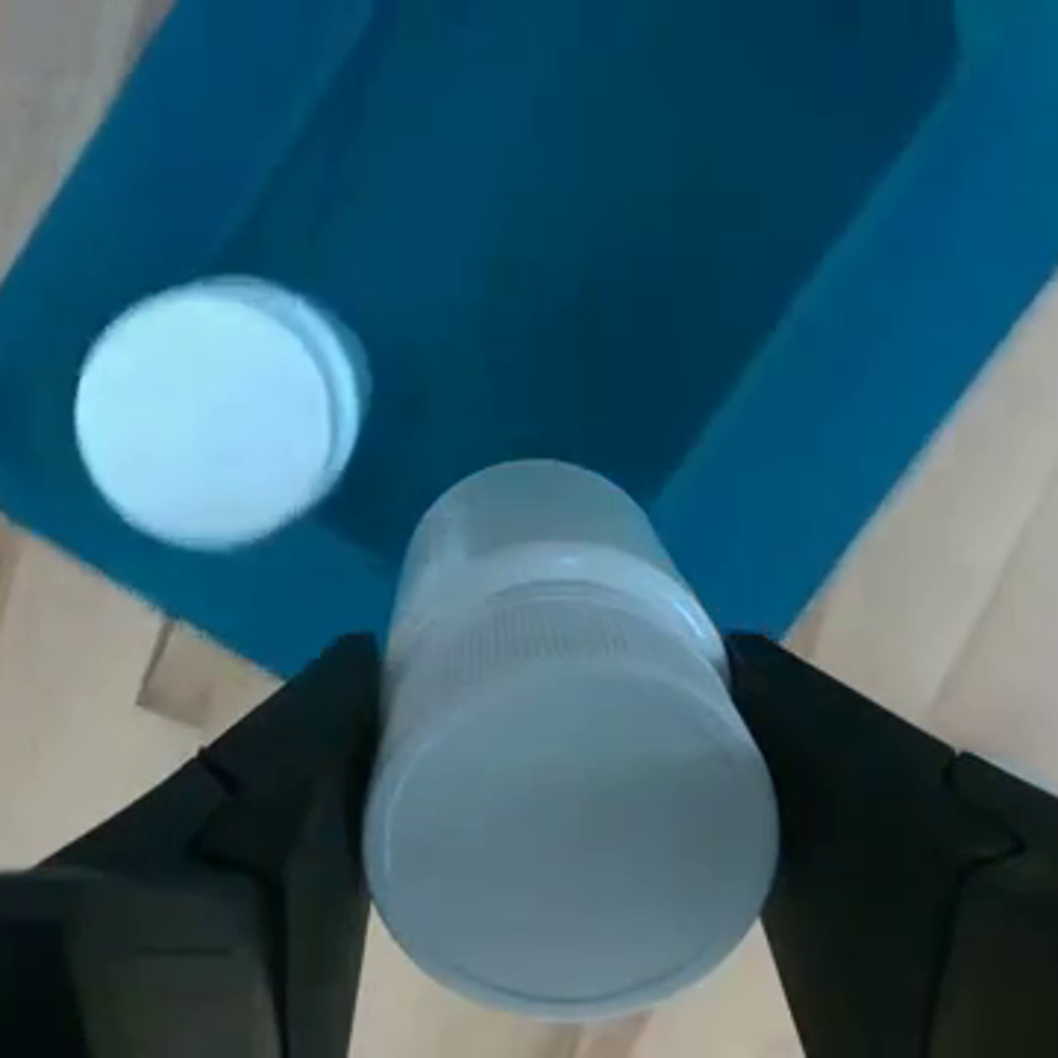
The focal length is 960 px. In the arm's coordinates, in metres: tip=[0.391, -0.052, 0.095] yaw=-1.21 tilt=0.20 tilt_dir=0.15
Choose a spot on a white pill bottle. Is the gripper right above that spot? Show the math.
White pill bottle: at (556, 768)
Spot straight below the gripper: (568, 688)
Gap right in the image ≈ -0.005 m
Gap up in the image ≈ 0.004 m
Image right, in the arm's axes = (cos(yaw), sin(yaw)) = (cos(-1.21), sin(-1.21)) = (0.353, -0.936)
Image up, in the arm's axes = (-sin(yaw), cos(yaw)) = (0.936, 0.353)
Move = gap right × image right + gap up × image up = -0.005 × (0.353, -0.936) + 0.004 × (0.936, 0.353) = (0.002, 0.006) m
Goal = tip + move = (0.391, -0.052) + (0.002, 0.006) = (0.393, -0.046) m
Length of the move = √(0.002² + 0.006²) = 0.006 m
Lined up (within 0.02 m)? 0.006 < 0.02, so yes
